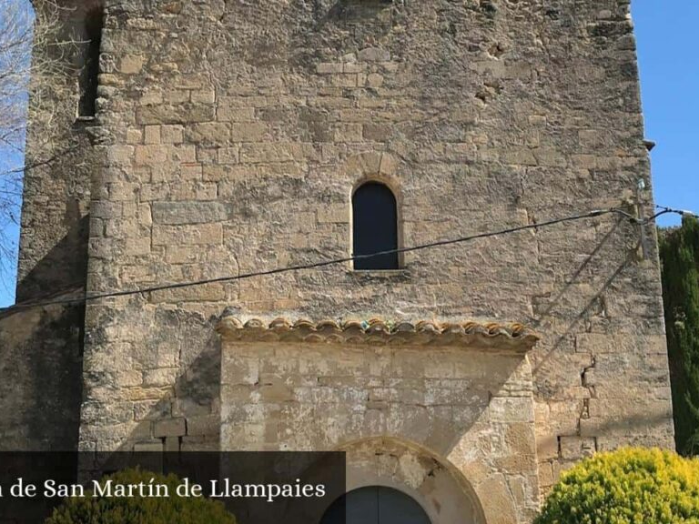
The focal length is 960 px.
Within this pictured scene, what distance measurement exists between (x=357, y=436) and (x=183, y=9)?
14.6 ft

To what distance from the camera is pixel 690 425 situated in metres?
10.9

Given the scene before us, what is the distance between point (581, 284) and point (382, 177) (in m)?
2.06

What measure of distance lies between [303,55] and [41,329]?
3.77 meters

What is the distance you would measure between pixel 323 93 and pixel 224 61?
997 millimetres

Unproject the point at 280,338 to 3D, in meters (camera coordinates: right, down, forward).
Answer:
(-0.56, 0.63, 7.83)

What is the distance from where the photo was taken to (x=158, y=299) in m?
8.47

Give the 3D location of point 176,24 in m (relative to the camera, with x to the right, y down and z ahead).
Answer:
(-1.66, -2.29, 9.24)

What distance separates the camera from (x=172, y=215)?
8694 millimetres

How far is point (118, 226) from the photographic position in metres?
8.66

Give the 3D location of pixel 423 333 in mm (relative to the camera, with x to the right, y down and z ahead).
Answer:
(613, 591, 7893)

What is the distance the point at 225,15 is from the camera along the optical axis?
30.3 ft

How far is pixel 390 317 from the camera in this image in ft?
27.5

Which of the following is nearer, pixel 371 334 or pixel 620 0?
pixel 371 334

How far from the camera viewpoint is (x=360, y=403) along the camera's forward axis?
25.8 ft

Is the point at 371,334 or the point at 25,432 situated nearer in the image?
the point at 371,334

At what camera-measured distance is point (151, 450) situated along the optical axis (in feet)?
26.4

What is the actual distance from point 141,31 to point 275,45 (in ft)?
4.26

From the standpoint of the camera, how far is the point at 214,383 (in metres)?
8.21

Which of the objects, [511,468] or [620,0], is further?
[620,0]

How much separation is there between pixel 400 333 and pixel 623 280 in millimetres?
2271
